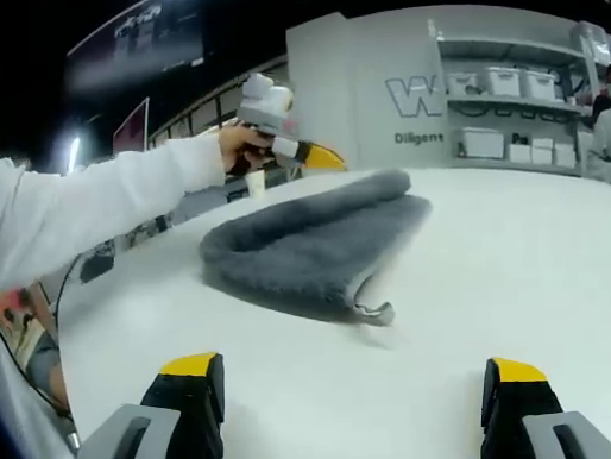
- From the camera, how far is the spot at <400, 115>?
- 2.360 metres
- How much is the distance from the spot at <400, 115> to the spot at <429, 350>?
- 2.742 metres
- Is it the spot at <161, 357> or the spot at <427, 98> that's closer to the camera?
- the spot at <161, 357>
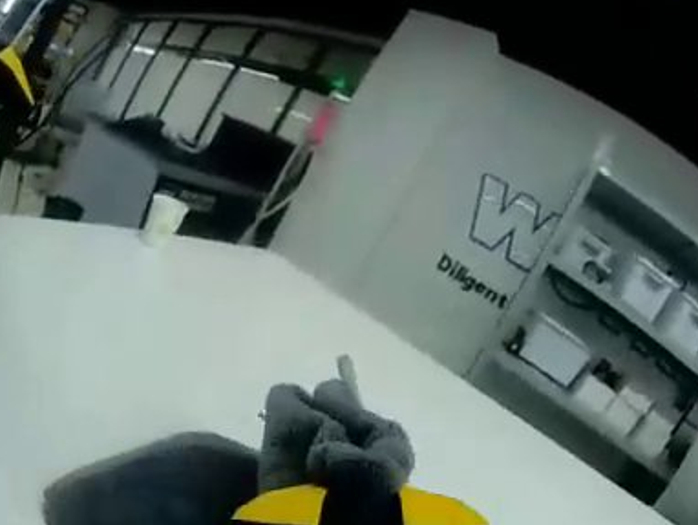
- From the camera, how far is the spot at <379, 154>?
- 2.569 metres
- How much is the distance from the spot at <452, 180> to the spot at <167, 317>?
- 2.352 metres
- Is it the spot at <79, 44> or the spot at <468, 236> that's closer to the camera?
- the spot at <468, 236>
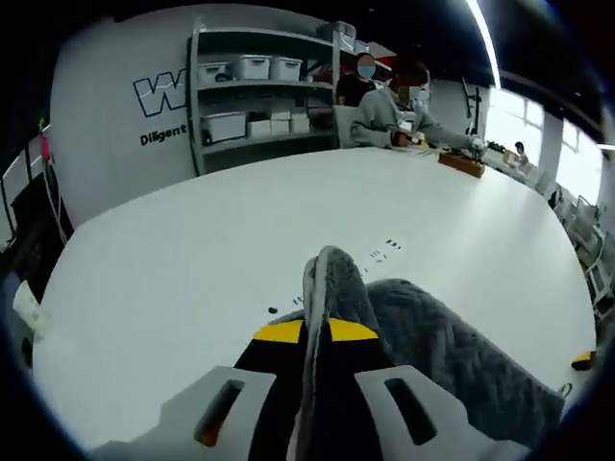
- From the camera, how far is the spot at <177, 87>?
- 1.362 metres
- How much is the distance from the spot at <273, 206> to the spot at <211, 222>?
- 0.126 metres
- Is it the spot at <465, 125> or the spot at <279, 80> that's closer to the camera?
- the spot at <279, 80>
